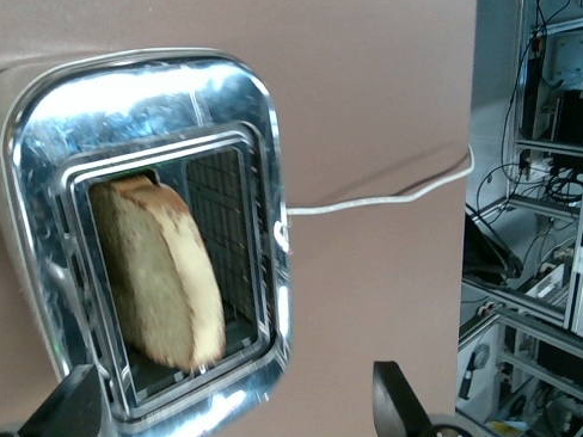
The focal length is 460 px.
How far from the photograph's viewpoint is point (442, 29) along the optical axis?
0.631 metres

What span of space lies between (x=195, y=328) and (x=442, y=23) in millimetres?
573

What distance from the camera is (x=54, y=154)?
205 millimetres

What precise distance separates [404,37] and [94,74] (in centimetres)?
47.6

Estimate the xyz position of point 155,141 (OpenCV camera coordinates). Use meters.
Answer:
(-0.069, -0.039, 0.232)

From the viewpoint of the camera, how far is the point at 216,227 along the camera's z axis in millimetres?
317

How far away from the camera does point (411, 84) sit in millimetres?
619

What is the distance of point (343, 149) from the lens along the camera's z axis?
0.573 meters

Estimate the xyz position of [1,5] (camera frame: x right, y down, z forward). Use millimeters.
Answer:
(-211, -155, 318)

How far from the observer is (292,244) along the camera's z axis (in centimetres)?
55.8

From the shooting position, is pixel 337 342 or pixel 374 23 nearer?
pixel 374 23

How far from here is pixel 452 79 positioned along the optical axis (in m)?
0.672

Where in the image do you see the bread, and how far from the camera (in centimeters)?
(159,272), 22.6 centimeters

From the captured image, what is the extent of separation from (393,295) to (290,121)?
0.342m

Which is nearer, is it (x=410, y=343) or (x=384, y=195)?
(x=384, y=195)

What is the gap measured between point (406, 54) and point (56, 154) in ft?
1.657

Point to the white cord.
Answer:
(386, 198)

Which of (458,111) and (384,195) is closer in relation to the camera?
(384,195)

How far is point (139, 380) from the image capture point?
27.2cm
